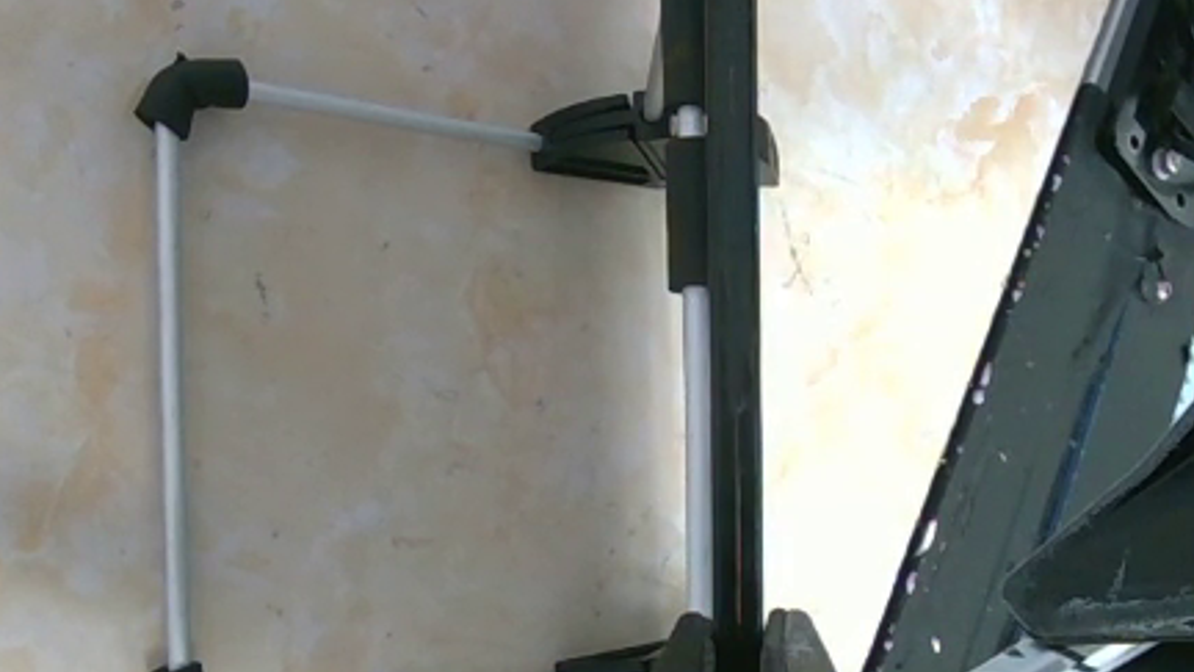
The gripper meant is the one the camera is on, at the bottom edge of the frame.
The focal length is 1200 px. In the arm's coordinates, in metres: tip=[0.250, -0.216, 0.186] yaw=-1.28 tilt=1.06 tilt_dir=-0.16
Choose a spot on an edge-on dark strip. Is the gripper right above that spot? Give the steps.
Edge-on dark strip: at (733, 239)
Where the gripper would land: (304, 586)
Offset right in the picture ≈ -0.014 m, after correcting for the viewing angle (in raw pixels, the point is right of the landing spot)
Offset up in the picture ≈ 0.046 m
Picture right, in the arm's axes = (cos(yaw), sin(yaw)) = (cos(-1.28), sin(-1.28)) = (0.287, -0.958)
Picture up, in the arm's axes = (-sin(yaw), cos(yaw)) = (0.958, 0.287)
Move = offset right × picture right + offset up × picture up = -0.014 × (0.287, -0.958) + 0.046 × (0.958, 0.287) = (0.040, 0.027) m
Target = tip + move = (0.250, -0.216) + (0.040, 0.027) = (0.290, -0.189) m
Distance to move = √(0.040² + 0.027²) = 0.048 m
Lined up (within 0.02 m)? 0.048 ≥ 0.02, so no
